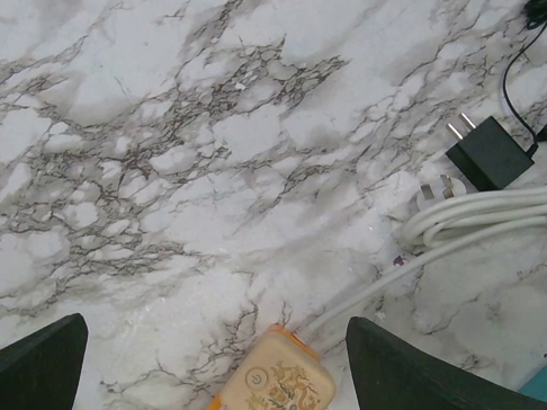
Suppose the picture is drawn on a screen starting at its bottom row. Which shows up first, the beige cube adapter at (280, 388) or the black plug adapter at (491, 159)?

The beige cube adapter

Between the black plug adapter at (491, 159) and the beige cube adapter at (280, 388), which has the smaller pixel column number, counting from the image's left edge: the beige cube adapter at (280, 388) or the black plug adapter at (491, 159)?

The beige cube adapter

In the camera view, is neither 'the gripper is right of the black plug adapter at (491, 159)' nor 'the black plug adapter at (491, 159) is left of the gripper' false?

No

